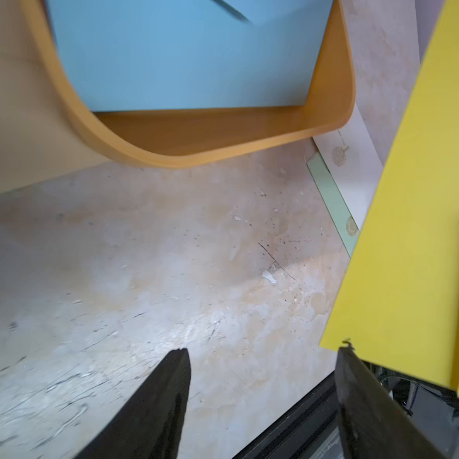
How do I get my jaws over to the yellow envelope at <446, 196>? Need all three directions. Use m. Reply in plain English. Reaching the yellow envelope at <446, 196> means the fingers travel 0.092 metres right, 0.040 metres up and 0.054 metres forward.
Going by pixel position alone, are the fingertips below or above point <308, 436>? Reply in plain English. In the image, the fingertips are above point <308, 436>.
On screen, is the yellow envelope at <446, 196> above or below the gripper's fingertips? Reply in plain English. In the picture, the yellow envelope at <446, 196> is above the gripper's fingertips.
